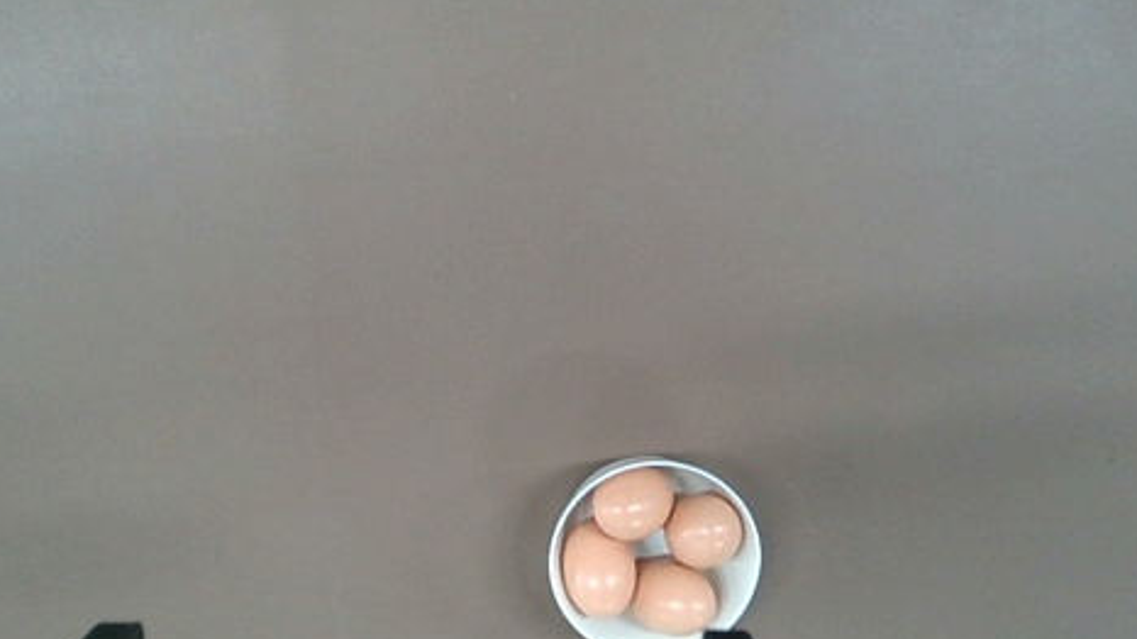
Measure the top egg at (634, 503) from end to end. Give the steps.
Real span ≈ 4.5 cm
Edges: (599, 521), (671, 485)
Span in pixels = √((671 - 599)² + (521 - 485)²) = 80 px
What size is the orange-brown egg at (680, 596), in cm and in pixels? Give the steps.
Real span ≈ 4.5 cm
Edges: (635, 596), (716, 596)
Span in pixels = 716 - 635 = 81 px
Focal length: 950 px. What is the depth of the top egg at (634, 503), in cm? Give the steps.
Distance = focal length · real span / span in pixels = 950 · 4.5 / 80 = 53.4 cm
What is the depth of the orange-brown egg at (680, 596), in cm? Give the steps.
Distance = focal length · real span / span in pixels = 950 · 4.5 / 81 = 52.8 cm
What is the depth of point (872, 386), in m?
0.558
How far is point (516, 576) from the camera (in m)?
0.576
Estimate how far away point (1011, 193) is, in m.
0.541
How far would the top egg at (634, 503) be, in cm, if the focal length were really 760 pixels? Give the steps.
Distance = focal length · real span / span in pixels = 760 · 4.5 / 80 = 42.8 cm
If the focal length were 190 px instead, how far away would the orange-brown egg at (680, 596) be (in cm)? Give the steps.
Distance = focal length · real span / span in pixels = 190 · 4.5 / 81 = 10.6 cm
